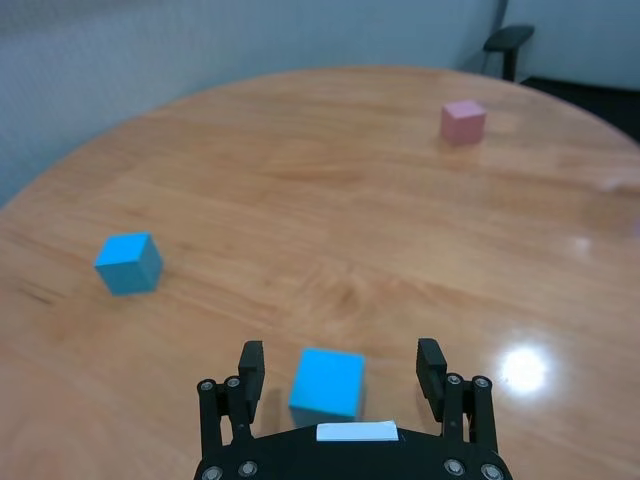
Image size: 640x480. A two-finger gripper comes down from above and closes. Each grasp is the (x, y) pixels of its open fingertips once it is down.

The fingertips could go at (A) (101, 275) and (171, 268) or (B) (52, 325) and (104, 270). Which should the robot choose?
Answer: A

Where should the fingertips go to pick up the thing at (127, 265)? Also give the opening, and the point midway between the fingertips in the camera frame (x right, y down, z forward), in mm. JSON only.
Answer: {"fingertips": [[95, 280], [170, 277]], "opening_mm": 56, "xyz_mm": [-128, 25, 274]}

